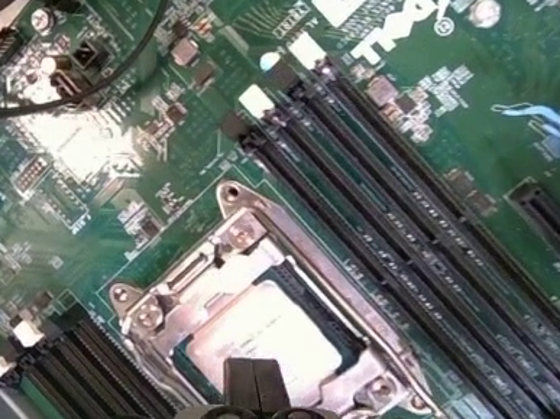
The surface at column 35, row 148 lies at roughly 19.7cm from the camera.
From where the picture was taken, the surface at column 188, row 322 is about 19.4cm away.
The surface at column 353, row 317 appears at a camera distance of 19.1cm.
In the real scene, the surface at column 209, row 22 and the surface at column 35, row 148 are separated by 7.7cm, point to point.
